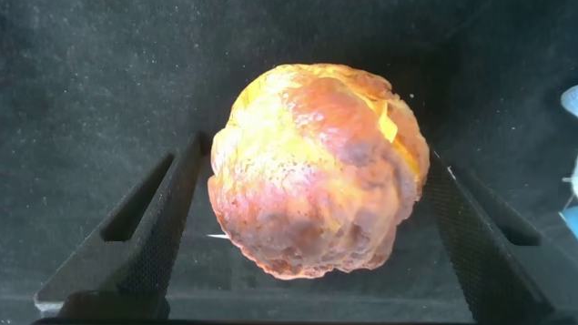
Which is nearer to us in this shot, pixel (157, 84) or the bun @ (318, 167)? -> bun @ (318, 167)
